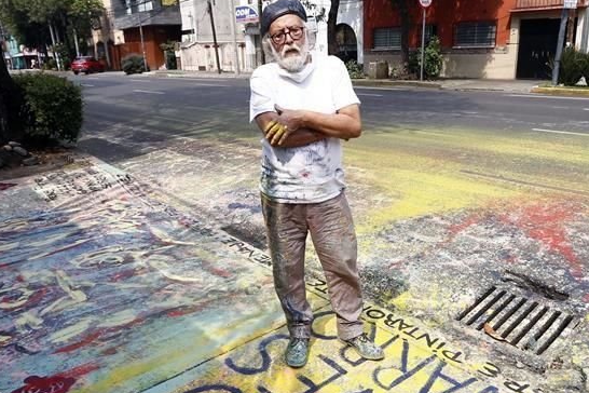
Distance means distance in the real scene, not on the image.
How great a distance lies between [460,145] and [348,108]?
17.7 ft

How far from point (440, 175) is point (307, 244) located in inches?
89.0

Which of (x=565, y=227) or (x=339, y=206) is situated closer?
(x=339, y=206)

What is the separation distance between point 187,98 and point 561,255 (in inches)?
572

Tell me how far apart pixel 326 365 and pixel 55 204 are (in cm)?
411

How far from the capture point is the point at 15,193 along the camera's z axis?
19.5 feet

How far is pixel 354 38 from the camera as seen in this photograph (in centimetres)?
2675

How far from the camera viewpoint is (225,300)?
10.5 feet

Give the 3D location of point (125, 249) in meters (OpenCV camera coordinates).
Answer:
(-1.37, 0.44, 4.11)

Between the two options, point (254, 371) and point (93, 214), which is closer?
point (254, 371)

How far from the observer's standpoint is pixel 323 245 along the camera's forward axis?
248 centimetres

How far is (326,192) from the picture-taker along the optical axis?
2412 mm

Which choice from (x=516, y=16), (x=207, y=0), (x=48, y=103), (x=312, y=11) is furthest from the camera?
(x=207, y=0)

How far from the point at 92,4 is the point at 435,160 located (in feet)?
159

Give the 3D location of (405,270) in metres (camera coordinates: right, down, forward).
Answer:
(0.79, 0.53, 3.43)

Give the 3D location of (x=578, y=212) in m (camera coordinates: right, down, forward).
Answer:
(2.61, 0.14, 4.35)

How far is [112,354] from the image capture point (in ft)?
8.81

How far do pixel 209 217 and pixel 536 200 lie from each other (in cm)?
321

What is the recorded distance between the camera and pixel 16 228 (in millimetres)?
4795

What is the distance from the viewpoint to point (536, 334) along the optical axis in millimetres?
2642

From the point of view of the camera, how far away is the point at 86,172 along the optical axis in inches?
267

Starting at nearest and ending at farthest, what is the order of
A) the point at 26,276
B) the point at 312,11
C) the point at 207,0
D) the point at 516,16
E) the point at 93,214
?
the point at 26,276 → the point at 93,214 → the point at 516,16 → the point at 312,11 → the point at 207,0

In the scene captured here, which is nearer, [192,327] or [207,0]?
[192,327]
